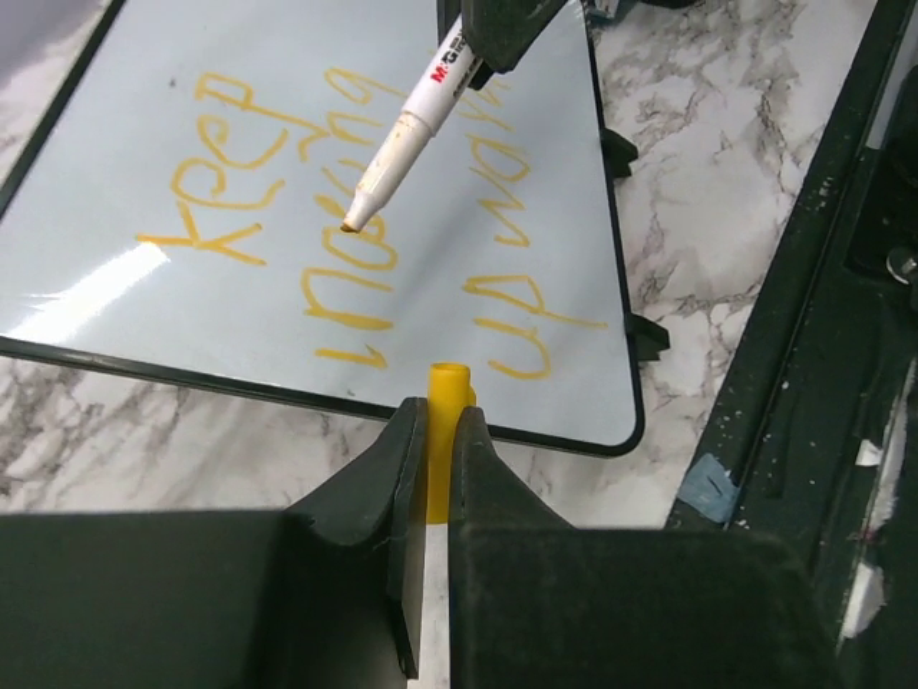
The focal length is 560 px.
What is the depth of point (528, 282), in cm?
30.3
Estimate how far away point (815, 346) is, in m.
0.340
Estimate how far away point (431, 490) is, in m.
0.148
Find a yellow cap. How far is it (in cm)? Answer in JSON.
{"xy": [451, 394], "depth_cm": 14.4}
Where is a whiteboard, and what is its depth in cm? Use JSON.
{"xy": [174, 247], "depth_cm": 23.5}
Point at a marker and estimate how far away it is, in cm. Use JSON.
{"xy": [432, 101], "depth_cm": 12.8}
